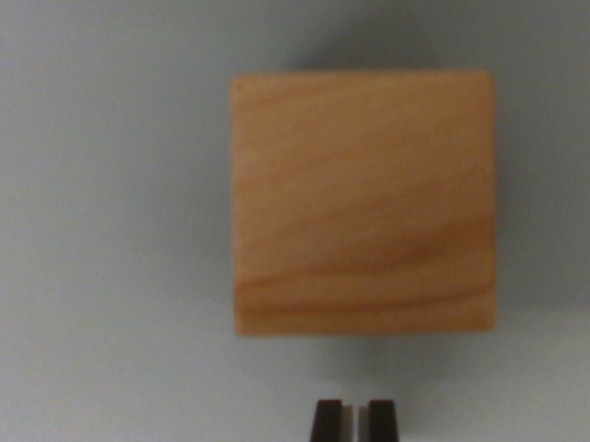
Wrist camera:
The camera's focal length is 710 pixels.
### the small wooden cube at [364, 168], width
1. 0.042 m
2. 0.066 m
1. 0.042 m

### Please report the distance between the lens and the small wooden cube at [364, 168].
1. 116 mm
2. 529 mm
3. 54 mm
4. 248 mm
1. 116 mm

